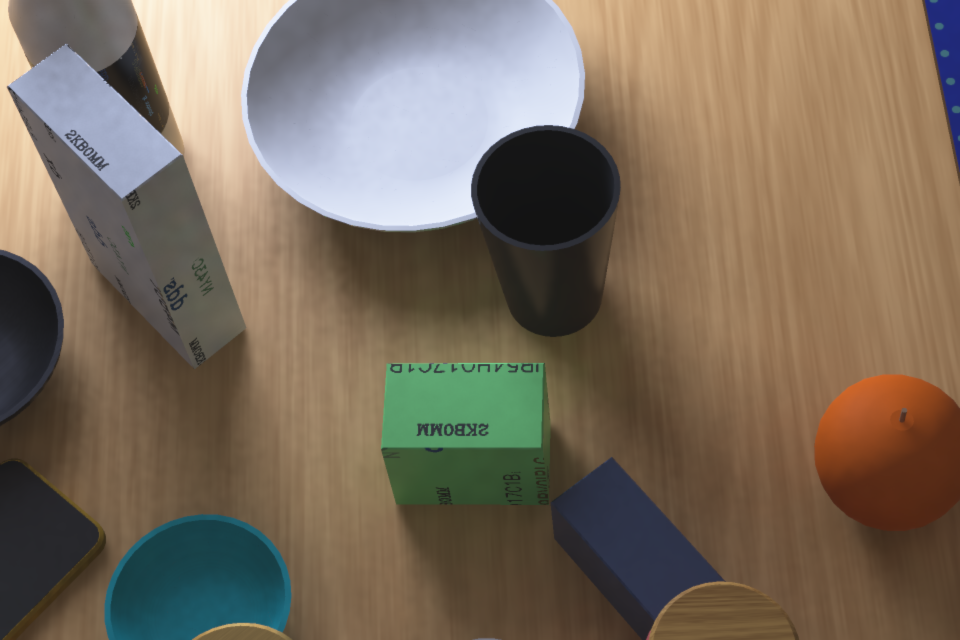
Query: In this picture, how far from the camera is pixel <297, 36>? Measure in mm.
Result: 1087 mm.
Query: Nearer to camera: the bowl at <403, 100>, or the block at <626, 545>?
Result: The block.
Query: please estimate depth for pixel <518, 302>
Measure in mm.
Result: 984 mm.
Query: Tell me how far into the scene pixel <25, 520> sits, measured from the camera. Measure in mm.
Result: 972 mm.
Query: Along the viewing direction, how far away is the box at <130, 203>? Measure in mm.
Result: 881 mm.
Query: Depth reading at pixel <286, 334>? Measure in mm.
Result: 1023 mm.
